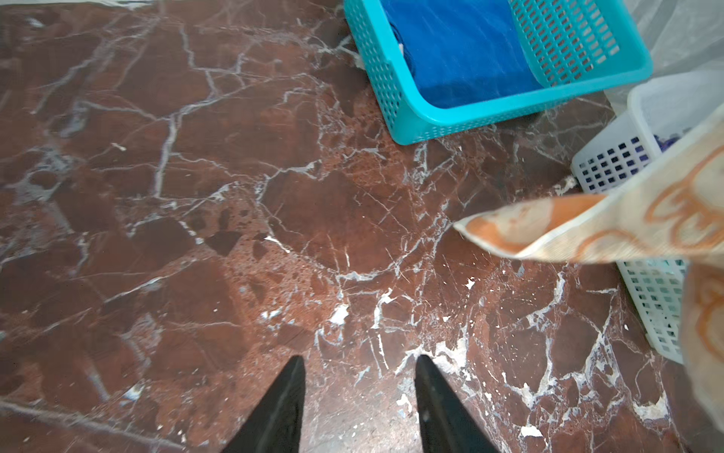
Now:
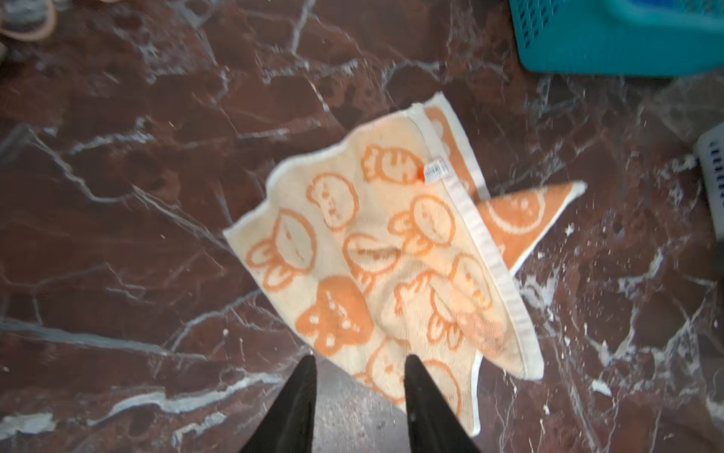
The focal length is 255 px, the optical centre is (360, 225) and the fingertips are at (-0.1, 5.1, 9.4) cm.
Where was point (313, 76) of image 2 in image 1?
[182, 213]
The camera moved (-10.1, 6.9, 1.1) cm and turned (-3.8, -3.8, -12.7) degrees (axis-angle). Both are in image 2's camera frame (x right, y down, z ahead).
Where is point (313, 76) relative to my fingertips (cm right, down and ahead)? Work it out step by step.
Same point in image 1: (182, 213)
Lens distortion: small
Corrected for the turn = (182, 213) rotated by (3.8, 3.8, 12.7) degrees = (213, 161)
Disparity in x = 213 − 313 = -100 px
Pixels from centre = 213 − 360 = -147 px
Depth = (focal length × move right − pixels from centre × move ahead) ÷ disparity = (255 × (-10.1) − (-147) × 1.1) ÷ (-100) = (-2575.5 − (-161.7)) ÷ (-100) = -2413.8 ÷ (-100) = 24.1 cm
Right of the camera ≈ -4.5 cm
Down from the camera ≈ -13.2 cm
Offset = (right, down, depth) − fingertips = (-4.5, -13.2, 24.1) − (-0.1, 5.1, 9.4) = (-4.4, -18.3, 14.7) cm
Would closing now pinch that exact spot? no
